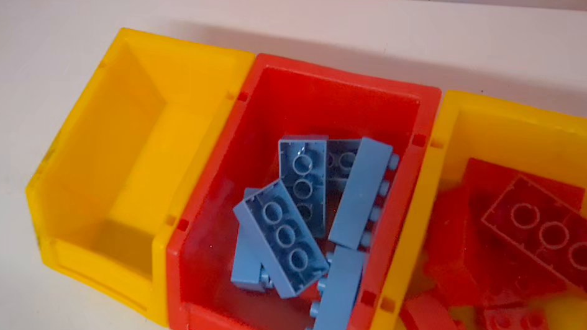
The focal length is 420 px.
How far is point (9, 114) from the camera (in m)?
0.45
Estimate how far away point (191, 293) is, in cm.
26.7
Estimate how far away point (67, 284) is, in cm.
34.9
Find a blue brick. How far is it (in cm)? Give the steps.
Pixel: (279, 236)
Endpoints: (254, 193), (307, 286)
Size in the image = √((307 − 254)² + (286 − 193)²) = 107 px
Physical size ≈ 6.5 cm
Depth = focal length × physical size ÷ size in the image = 420 × 6.5 ÷ 107 = 25.5 cm
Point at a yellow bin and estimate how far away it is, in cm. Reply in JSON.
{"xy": [113, 182], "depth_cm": 35.5}
